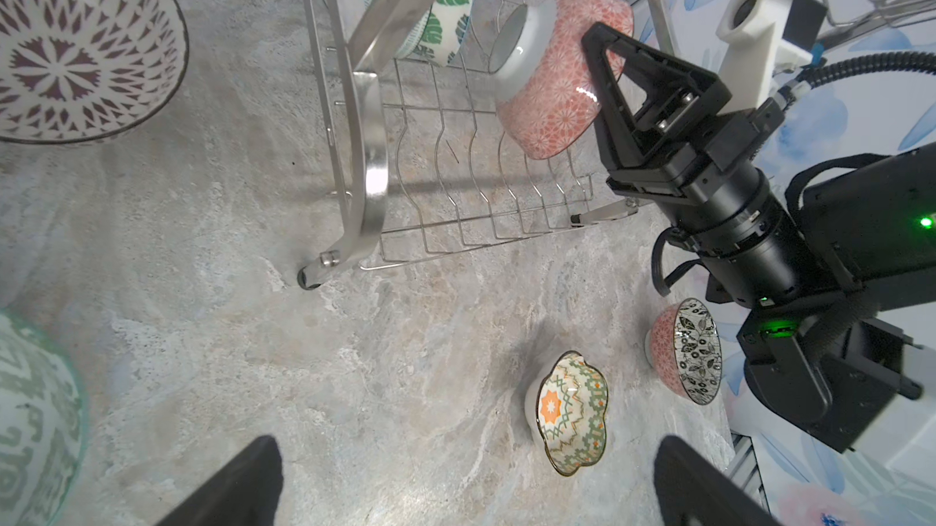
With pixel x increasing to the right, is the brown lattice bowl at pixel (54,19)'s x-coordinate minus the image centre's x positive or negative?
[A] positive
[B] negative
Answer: [B]
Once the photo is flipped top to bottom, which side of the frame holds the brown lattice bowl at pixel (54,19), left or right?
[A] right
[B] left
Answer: [B]
